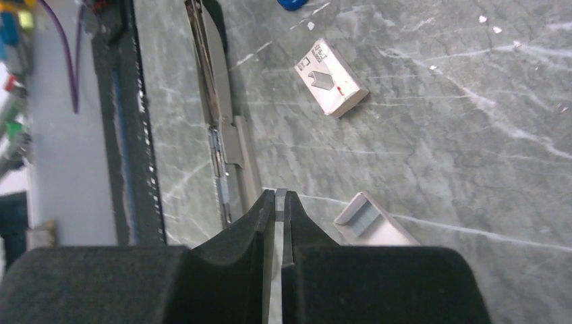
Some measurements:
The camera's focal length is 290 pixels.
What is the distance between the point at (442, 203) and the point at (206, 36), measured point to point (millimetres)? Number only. 250
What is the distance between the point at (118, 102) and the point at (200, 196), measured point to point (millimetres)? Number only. 227
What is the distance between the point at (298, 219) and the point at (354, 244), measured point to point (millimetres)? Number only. 121
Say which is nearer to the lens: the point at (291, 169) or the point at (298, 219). point at (298, 219)
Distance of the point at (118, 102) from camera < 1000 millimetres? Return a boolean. true
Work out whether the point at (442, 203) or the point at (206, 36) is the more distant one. point at (206, 36)
